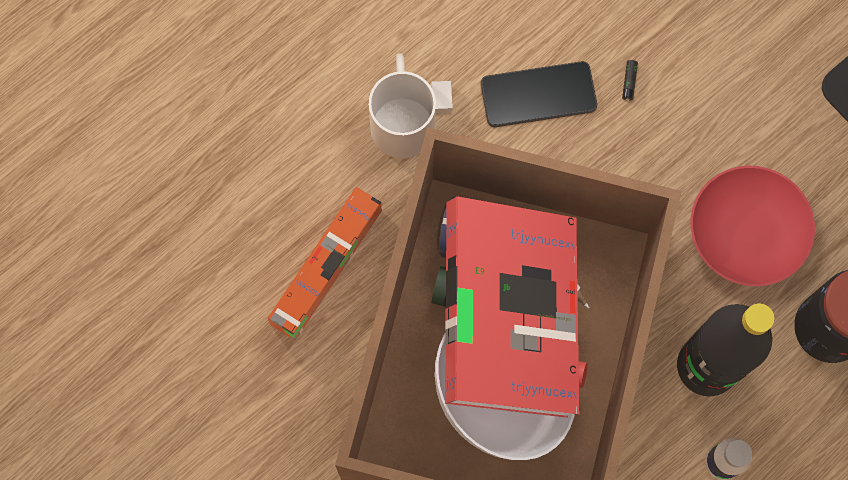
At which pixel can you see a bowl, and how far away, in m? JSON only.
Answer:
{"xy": [752, 225], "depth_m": 2.019}

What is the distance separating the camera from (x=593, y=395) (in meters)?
1.968

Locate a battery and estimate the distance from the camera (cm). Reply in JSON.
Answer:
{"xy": [630, 80], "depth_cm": 205.2}

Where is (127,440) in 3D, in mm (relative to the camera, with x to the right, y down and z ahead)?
(-356, 240, 1953)

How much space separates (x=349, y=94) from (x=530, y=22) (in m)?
0.250

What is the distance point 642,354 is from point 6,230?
798mm

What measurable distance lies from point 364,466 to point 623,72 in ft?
2.071

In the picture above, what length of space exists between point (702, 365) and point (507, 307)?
237mm

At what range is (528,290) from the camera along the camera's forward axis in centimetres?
182.4

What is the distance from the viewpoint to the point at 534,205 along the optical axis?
2.024m

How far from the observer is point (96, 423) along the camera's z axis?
1.957m

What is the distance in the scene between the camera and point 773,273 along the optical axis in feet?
6.529

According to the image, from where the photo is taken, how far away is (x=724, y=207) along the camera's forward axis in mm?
2024

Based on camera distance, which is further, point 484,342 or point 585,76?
point 585,76

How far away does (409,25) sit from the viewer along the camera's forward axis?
2.082m

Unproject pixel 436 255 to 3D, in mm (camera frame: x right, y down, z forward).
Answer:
(15, 19, 2007)

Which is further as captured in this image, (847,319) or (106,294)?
(106,294)

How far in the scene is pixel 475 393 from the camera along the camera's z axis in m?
1.758
